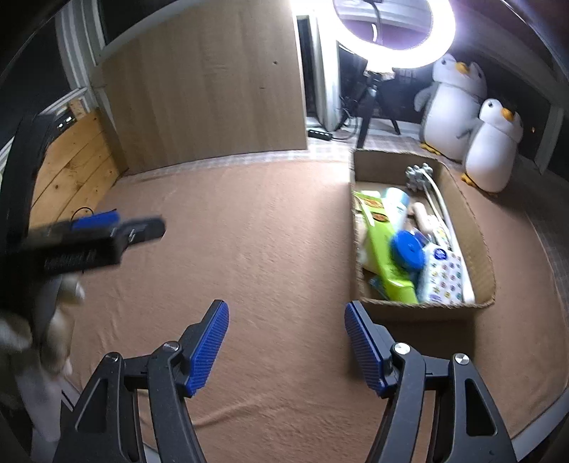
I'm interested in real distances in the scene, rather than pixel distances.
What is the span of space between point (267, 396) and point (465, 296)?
24.8 cm

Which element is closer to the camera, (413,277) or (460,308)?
(460,308)

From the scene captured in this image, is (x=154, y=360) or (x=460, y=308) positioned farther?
(x=460, y=308)

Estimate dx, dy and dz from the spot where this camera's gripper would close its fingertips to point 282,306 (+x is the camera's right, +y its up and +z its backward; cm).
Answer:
(-0.4, -3.3, -12.4)

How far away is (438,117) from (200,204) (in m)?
0.57

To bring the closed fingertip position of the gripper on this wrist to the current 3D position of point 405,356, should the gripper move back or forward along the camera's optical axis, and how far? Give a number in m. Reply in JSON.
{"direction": "back", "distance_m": 0.063}

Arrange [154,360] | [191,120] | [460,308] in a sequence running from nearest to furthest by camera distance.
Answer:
[154,360] < [460,308] < [191,120]

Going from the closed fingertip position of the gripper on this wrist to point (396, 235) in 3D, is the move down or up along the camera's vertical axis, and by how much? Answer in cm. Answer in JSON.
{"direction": "up", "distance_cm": 4.9}

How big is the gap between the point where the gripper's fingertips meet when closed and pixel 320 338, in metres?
0.12

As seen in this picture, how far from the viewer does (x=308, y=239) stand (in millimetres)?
308

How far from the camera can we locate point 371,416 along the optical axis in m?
0.16

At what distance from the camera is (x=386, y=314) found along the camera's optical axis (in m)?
0.19

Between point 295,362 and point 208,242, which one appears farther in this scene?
point 208,242

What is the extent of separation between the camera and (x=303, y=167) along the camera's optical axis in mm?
414

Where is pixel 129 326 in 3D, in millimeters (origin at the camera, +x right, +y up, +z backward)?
(-234, -119, -255)

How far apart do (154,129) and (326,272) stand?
0.57 metres

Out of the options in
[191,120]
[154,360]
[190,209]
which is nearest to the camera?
[154,360]

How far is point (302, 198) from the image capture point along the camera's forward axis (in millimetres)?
359

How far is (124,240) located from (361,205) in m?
0.25

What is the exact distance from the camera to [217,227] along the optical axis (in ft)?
1.14

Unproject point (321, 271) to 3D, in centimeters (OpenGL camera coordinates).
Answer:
(4.6, -3.0, -27.5)

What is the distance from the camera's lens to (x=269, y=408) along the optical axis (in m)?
0.18

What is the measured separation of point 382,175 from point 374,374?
35.4 centimetres

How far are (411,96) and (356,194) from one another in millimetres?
451

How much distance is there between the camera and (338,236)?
11.95 inches

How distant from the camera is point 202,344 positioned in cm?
7.8

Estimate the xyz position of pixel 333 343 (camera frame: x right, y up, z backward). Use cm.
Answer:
(5.2, -10.4, -21.8)
